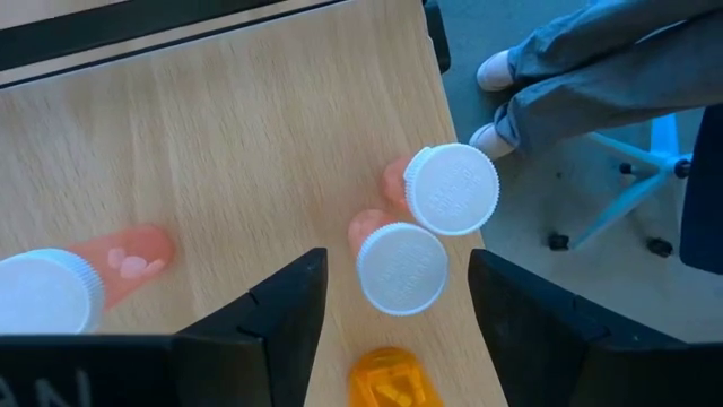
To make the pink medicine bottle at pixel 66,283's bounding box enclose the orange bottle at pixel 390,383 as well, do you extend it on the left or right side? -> right
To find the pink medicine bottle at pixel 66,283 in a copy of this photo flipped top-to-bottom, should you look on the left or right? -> left
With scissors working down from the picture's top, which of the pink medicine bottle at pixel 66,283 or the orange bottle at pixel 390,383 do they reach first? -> the pink medicine bottle
